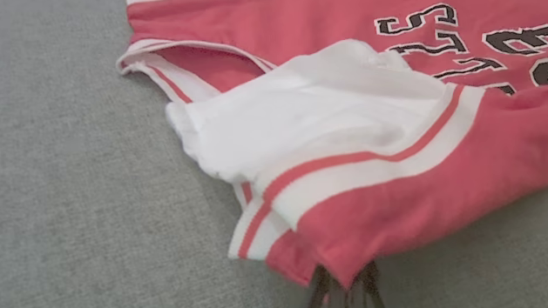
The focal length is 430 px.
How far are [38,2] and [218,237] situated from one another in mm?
240

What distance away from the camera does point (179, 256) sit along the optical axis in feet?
0.481

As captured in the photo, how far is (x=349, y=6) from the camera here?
0.959 feet

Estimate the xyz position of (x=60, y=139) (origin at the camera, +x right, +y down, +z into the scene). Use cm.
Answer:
(-8.7, -0.5, 19.3)

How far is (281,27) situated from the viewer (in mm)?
261

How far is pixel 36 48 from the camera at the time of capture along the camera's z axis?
0.260 meters

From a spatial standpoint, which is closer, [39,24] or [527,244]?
[527,244]

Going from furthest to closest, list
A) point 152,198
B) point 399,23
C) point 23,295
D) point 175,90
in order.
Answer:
point 399,23
point 175,90
point 152,198
point 23,295

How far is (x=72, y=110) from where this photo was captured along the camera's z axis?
21.0 centimetres

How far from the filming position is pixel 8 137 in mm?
196

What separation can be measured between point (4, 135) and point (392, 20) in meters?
0.220

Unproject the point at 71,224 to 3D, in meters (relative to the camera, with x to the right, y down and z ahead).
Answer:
(-0.070, 0.025, 0.157)

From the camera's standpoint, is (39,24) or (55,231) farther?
(39,24)

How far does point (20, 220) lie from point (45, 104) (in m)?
0.072

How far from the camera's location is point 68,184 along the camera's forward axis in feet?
0.567

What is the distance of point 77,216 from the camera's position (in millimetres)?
160

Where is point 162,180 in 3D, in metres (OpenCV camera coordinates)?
(-0.042, 0.011, 0.174)

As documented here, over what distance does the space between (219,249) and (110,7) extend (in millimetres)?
215

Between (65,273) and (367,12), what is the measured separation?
23.2cm

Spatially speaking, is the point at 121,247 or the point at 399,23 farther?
the point at 399,23

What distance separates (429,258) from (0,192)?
159 millimetres

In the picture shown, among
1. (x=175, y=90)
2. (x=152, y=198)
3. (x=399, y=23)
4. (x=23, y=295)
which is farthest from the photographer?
(x=399, y=23)

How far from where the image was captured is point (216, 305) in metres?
0.133
